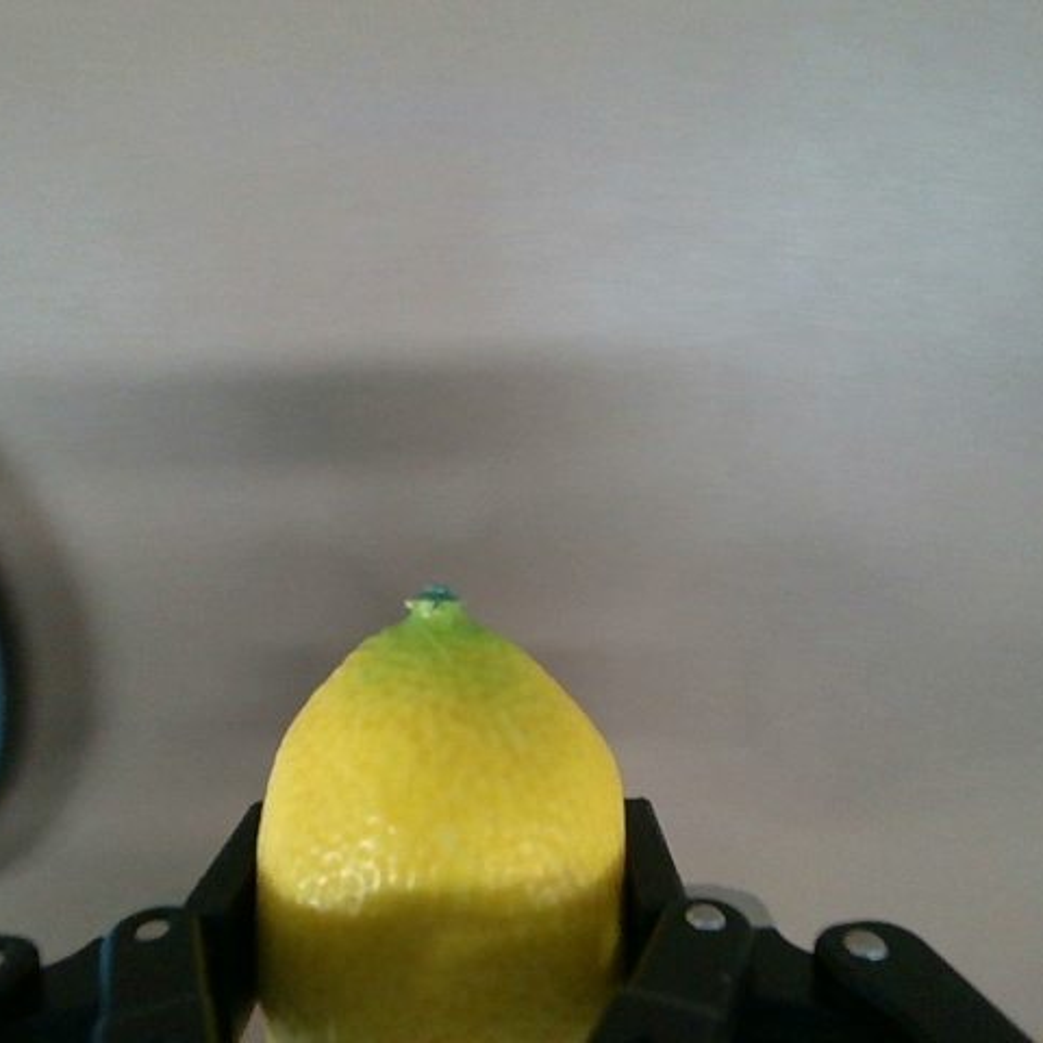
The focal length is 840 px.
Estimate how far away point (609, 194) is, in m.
0.224
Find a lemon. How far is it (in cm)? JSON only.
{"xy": [442, 837], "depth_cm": 11.5}
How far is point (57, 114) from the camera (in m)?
0.236
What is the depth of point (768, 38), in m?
0.212
